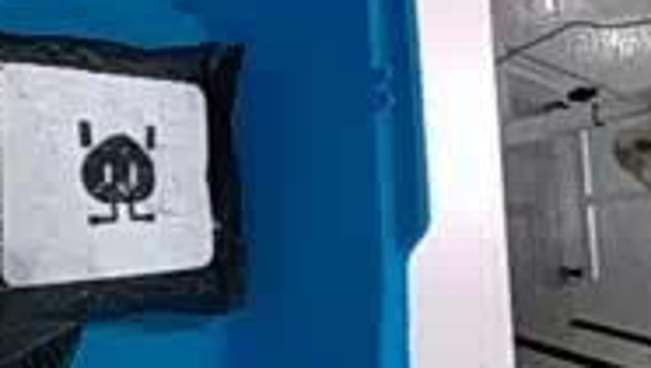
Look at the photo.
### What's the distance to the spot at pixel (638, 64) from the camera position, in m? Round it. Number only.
2.71

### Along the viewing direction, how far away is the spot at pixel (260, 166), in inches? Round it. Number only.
11

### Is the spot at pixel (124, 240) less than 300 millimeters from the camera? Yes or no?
yes

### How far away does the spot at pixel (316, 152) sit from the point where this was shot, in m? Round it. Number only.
0.25

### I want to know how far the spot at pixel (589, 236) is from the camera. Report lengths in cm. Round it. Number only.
207

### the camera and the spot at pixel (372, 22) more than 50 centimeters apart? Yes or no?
no

